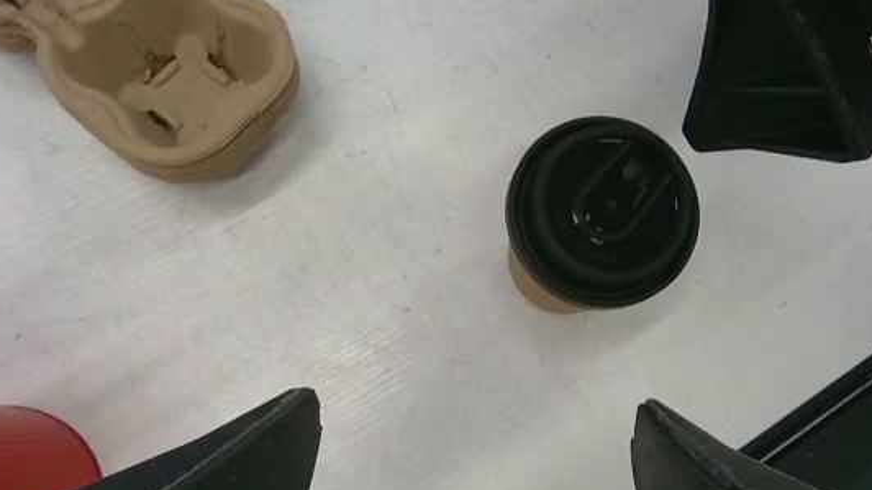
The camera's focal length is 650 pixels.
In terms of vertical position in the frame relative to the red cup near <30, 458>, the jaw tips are further up.
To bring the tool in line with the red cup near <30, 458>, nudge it left.
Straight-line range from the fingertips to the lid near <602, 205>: 0.161 metres.
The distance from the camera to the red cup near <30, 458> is 0.285 metres.
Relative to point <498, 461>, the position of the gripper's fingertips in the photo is higher.
